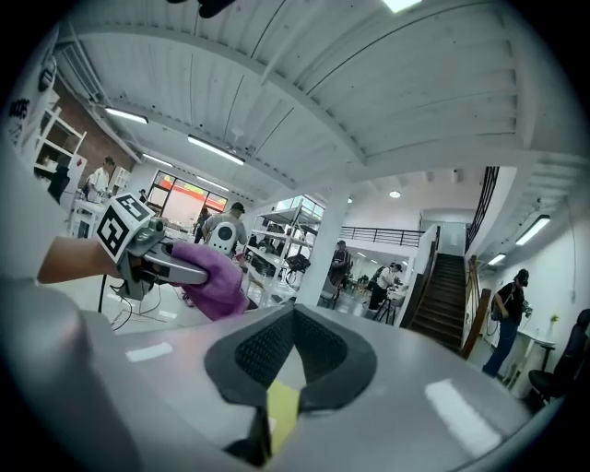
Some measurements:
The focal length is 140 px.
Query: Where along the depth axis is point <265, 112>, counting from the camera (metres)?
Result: Roughly 1.487 metres.
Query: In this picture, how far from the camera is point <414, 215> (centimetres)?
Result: I'd estimate 556.9 centimetres.
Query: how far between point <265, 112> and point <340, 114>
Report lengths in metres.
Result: About 0.991 metres, straight-line.
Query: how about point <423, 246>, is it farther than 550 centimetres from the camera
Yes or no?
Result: no
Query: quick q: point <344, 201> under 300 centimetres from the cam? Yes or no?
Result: yes
